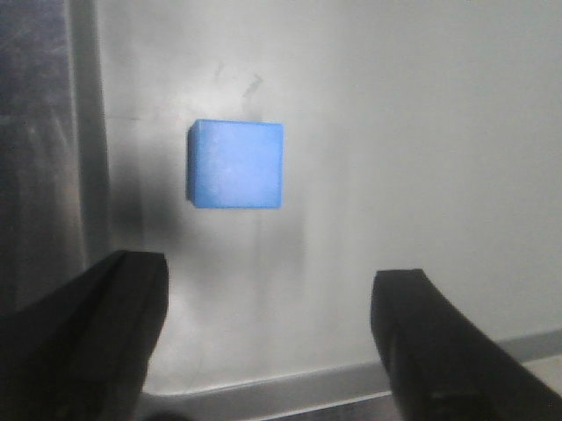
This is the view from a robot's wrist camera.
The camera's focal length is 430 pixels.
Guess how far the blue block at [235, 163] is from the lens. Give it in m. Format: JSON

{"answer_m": 0.164}

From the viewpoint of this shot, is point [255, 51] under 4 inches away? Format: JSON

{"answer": false}

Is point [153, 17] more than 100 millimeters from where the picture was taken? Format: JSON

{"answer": true}

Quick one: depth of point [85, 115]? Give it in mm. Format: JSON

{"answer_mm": 186}

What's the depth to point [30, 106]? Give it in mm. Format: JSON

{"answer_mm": 181}

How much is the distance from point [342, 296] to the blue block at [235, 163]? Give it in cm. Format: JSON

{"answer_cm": 10.9}

